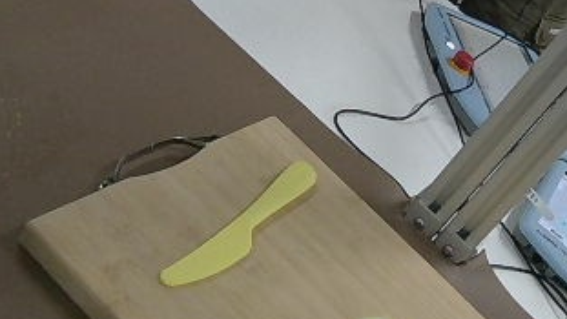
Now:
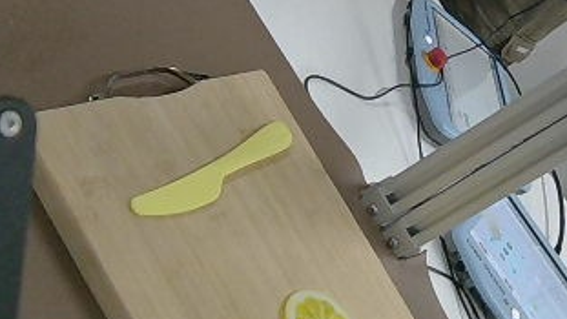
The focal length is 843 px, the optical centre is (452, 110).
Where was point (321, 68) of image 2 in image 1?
[348, 101]
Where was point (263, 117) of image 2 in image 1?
[282, 161]
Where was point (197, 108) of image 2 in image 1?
[212, 169]
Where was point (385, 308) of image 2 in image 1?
[453, 317]
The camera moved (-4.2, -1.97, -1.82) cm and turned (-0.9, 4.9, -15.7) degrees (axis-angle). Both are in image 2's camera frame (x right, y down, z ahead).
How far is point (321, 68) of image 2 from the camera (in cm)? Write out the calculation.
Match in image 1: (348, 101)
Lens distortion: small
Corrected for the turn = (348, 101) rotated by (0.9, -4.9, 15.7) degrees = (283, 50)
Disparity in x = 283 - 321 = -38 px
Pixels from centre = 283 - 452 = -169 px
Depth = (focal length · move right - pixels from centre · move ahead) / disparity = (843 · (-4.2) - (-169) · (-1.82)) / (-38) = (-3540.6 - 307.58) / (-38) = -3848.18 / (-38) = 101.3 cm
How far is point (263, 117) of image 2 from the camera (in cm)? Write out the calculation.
Match in image 1: (282, 161)
Lens distortion: small
Corrected for the turn = (282, 161) rotated by (0.9, -4.9, 15.7) degrees = (201, 90)
Disparity in x = 201 - 263 = -62 px
Pixels from centre = 201 - 452 = -251 px
Depth = (focal length · move right - pixels from centre · move ahead) / disparity = (843 · (-4.2) - (-251) · (-1.82)) / (-62) = (-3540.6 - 456.82) / (-62) = -3997.42 / (-62) = 64.5 cm
